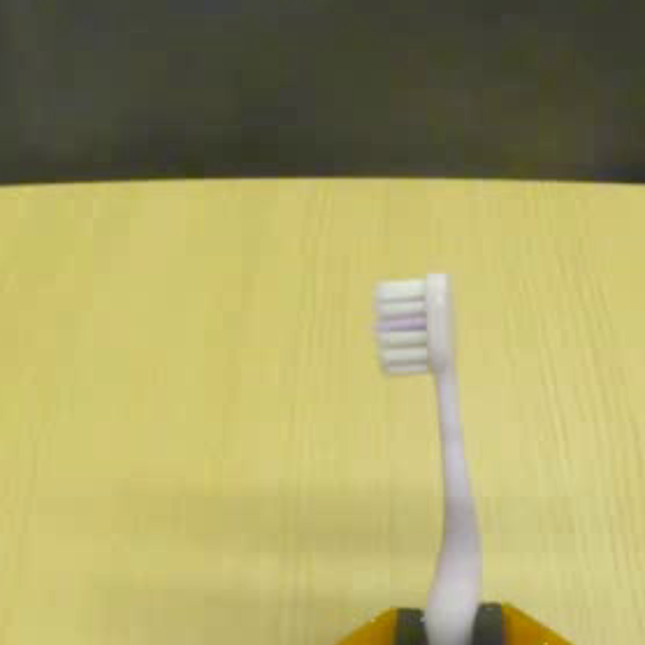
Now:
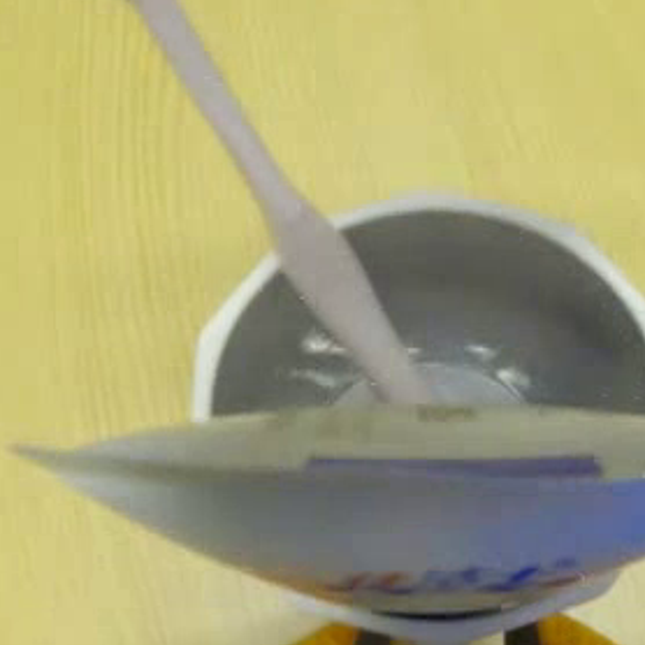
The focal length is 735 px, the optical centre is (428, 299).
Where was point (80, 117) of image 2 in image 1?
[568, 532]
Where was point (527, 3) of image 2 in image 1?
out of view
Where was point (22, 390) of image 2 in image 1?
out of view
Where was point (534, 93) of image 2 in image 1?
out of view
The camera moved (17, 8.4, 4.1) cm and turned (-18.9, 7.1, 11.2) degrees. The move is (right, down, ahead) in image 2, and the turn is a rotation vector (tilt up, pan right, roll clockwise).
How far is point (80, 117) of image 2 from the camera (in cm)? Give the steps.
Match in image 1: (568, 532)
Lens distortion: too large to triangulate
Depth by eye ~ 26.4 cm
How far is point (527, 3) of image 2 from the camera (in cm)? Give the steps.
Match in image 1: out of view, so can't triangulate
Depth by eye ~ 30.2 cm
